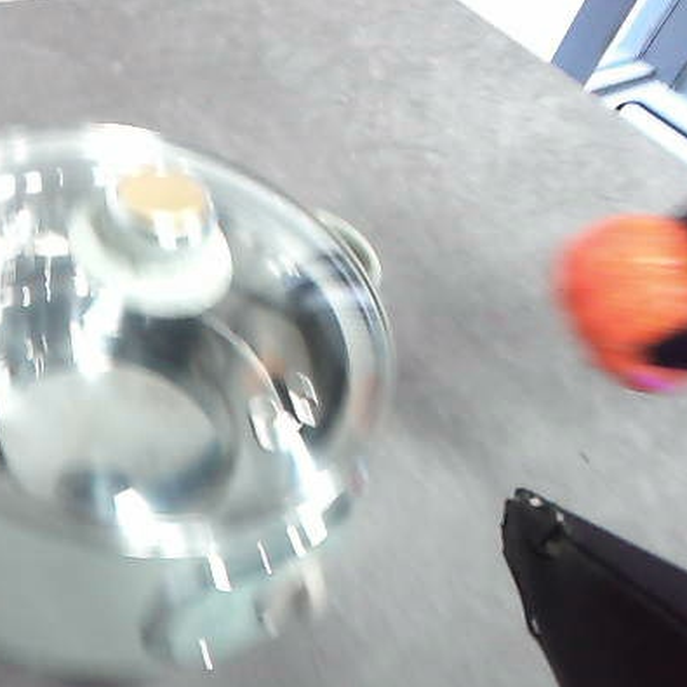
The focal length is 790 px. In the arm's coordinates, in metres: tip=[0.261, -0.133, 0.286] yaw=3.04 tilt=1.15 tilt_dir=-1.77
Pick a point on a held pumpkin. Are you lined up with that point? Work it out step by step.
Held pumpkin: pixel (633, 298)
Spot straight below the gripper: below the image
Error right in the image ~ 0.157 m
Error up in the image ~ 0.147 m
Image right, in the arm's axes = (cos(yaw), sin(yaw)) = (cos(3.04), sin(3.04)) = (-0.995, 0.101)
Image up, in the arm's axes = (-sin(yaw), cos(yaw)) = (-0.101, -0.995)
Move = error right * image right + error up * image up = 0.157 * (-0.995, 0.101) + 0.147 * (-0.101, -0.995) = (-0.171, -0.130) m
Goal = tip + move = (0.261, -0.133) + (-0.171, -0.130) = (0.090, -0.263) m
Distance to move = sqrt((-0.171)**2 + (-0.130)**2) = 0.215 m
Lined up (within 0.02 m)? 0.215 >= 0.02, so no
